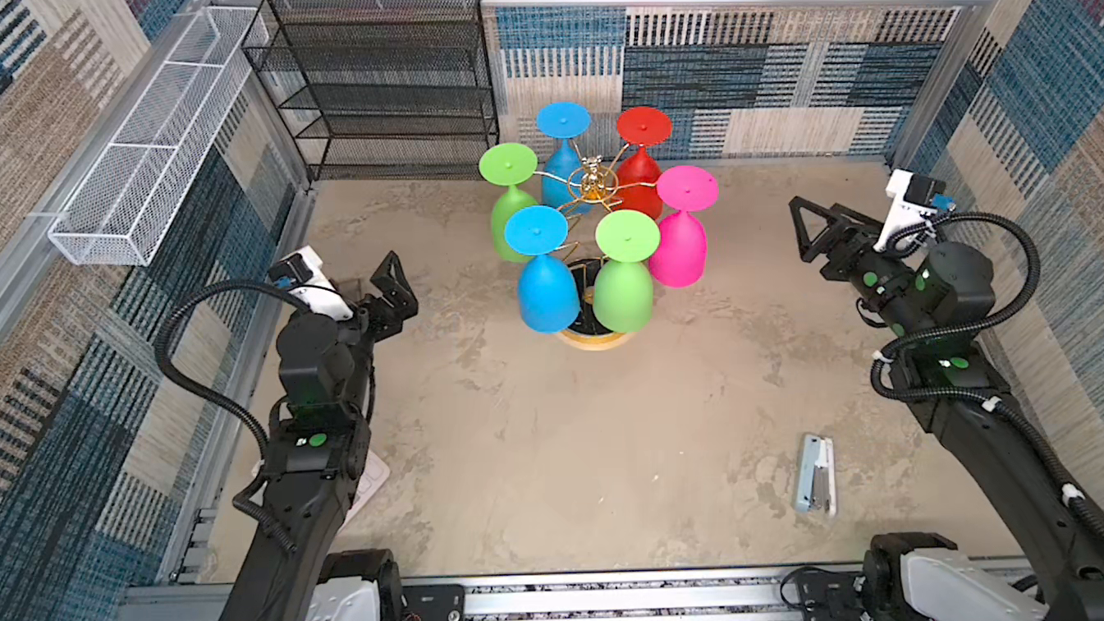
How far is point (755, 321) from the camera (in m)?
1.01
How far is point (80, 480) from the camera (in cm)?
70.8
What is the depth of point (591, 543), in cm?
80.2
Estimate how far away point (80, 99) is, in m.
0.72
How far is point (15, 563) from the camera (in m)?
0.62
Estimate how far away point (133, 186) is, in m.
0.74
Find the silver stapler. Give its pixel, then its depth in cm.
(817, 463), 83.8 cm
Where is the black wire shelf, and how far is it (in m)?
(368, 87), 1.113 m
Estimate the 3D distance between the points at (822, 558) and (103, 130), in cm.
102.2
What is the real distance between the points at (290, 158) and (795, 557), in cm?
110.2
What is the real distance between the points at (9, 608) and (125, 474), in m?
0.18
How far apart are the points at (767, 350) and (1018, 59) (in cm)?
57.3
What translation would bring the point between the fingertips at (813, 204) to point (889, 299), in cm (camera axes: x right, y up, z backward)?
4.3, -10.5, 10.2
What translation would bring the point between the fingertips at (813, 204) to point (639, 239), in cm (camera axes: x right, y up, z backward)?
-21.7, -4.3, 3.7
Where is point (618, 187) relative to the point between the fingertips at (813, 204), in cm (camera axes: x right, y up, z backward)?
-23.8, 2.2, -3.2
